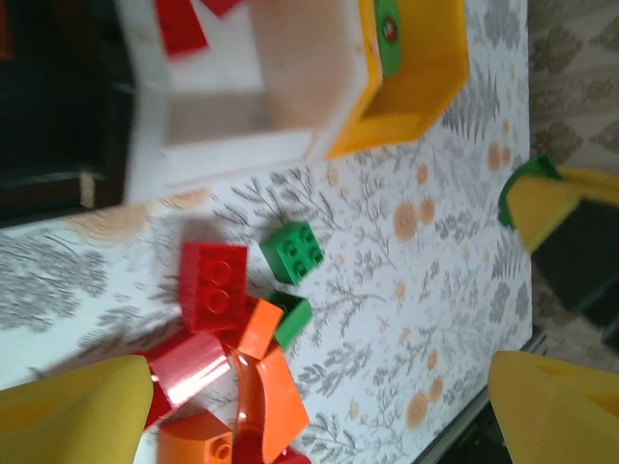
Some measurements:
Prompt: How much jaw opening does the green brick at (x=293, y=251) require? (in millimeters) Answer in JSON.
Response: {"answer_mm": 37}

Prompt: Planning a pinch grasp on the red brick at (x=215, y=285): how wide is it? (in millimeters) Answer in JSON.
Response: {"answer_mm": 36}

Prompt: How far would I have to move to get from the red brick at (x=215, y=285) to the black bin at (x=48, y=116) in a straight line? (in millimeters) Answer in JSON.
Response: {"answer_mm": 112}

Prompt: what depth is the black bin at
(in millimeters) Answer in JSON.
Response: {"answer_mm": 168}

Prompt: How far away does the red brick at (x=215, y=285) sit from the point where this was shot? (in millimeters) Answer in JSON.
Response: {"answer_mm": 208}

